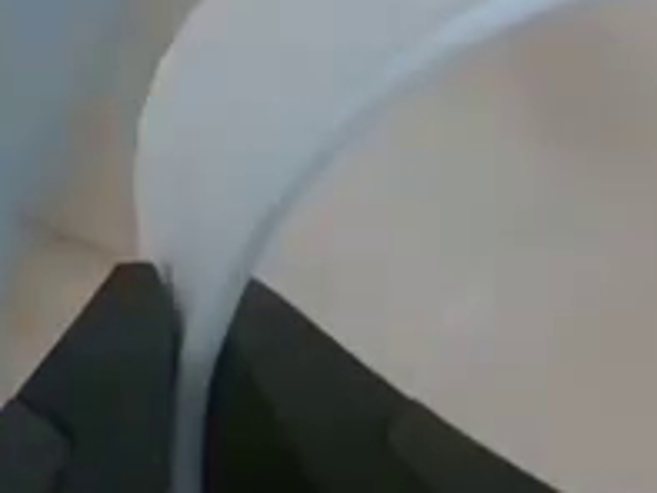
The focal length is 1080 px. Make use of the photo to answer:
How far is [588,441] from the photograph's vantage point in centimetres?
15.7

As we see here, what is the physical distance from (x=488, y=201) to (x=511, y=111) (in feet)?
0.043

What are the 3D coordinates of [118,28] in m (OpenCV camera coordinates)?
(-0.039, -0.041, 0.200)

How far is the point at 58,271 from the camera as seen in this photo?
8.31 inches

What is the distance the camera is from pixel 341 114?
8.5cm

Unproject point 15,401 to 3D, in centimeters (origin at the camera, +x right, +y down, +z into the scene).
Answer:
(-2.1, 1.1, 7.3)

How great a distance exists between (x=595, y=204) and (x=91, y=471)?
4.28 inches

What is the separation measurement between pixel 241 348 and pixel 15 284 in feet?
0.435

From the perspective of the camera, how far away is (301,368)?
8.3cm

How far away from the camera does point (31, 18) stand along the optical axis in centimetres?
19.5

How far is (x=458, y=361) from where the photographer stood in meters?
0.163

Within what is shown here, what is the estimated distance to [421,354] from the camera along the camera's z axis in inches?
6.41

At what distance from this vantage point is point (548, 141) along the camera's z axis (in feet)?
0.523

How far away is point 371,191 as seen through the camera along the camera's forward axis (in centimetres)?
16.1

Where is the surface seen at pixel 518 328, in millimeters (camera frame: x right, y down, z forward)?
(25, 11, 163)
